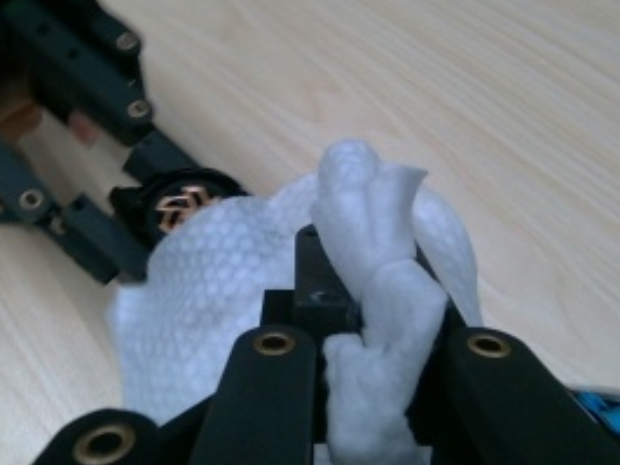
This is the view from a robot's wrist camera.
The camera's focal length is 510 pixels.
From the viewpoint of this photo, the surface at (62, 410) is 165 mm away.
Comparing the surface at (319, 223) with the surface at (506, 96), the object at greater depth is the surface at (506, 96).
The z-distance from the camera to the surface at (8, 281) is 192 mm.
